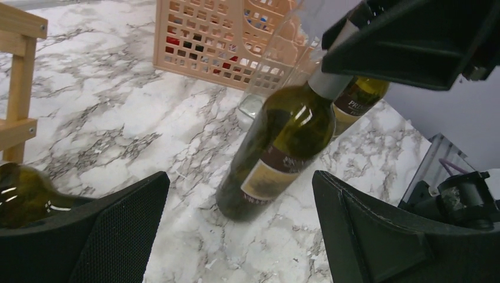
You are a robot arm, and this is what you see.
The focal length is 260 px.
Input: To place the wooden wine rack at (23, 26) at the wine bottle at (365, 91), which direction across the image would it travel, left or right?
Output: right
Input: Does moving the wooden wine rack at (23, 26) to where the wine bottle at (365, 91) is mean moving it farther from the camera or closer to the camera?
Output: farther
Input: To place the wine bottle at (365, 91) at the wooden wine rack at (23, 26), would a person move it down or up in the picture?
Output: up
